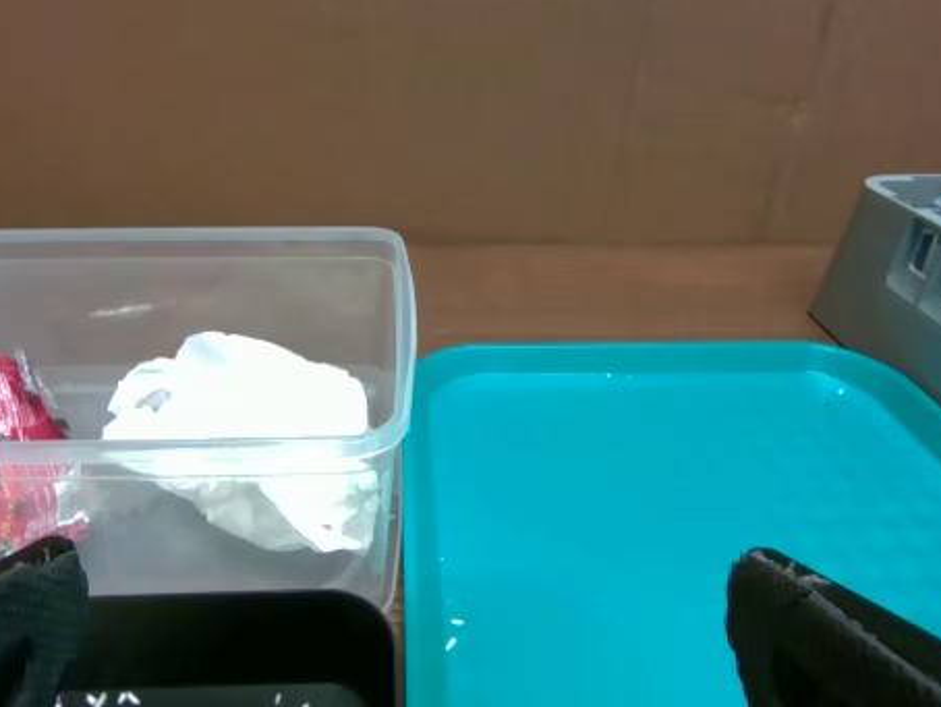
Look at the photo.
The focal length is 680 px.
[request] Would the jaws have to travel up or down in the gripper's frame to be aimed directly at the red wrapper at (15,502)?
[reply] Down.
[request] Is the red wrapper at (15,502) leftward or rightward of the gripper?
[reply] Left.
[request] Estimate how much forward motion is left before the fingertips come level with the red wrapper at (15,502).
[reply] About 16.0cm.
